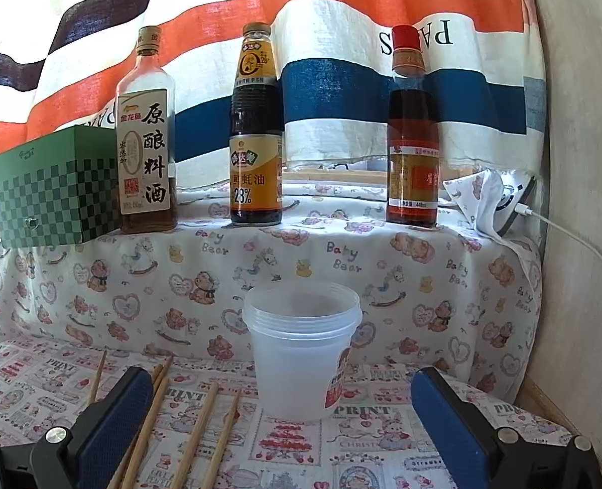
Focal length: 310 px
the spot at pixel 261,36 depth (mm): 295
viewer distance to the translucent plastic cup near 302,350 (mm): 212
the spot at pixel 92,321 camera depth (mm): 309
the spot at pixel 306,463 compared to the spot at pixel 268,429, nearer: spot at pixel 306,463
distance camera to the spot at pixel 440,232 (mm): 306
the spot at pixel 473,188 distance to camera (mm): 356
